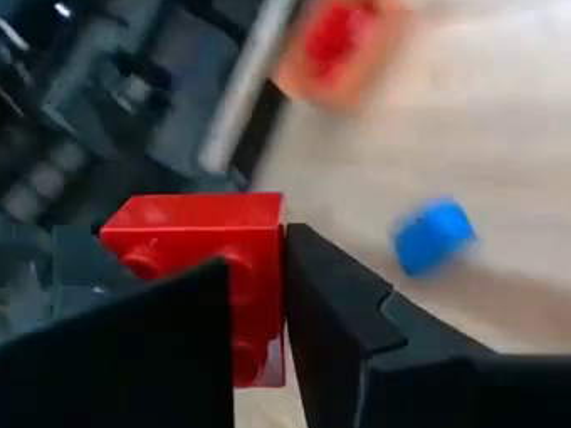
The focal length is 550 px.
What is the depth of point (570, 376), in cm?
3.7
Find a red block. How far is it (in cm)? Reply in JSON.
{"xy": [167, 232], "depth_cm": 9.9}
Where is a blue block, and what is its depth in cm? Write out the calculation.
Pixel: (435, 234)
Edge pixels: (398, 261), (464, 212)
Apparent size = sqrt((464 - 398)**2 + (261 - 212)**2) = 82 px
Actual size ~ 6.1 cm
Depth = focal length * actual size / apparent size = 550 * 6.1 / 82 = 40.9 cm
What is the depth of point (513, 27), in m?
0.449
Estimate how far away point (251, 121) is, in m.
0.745
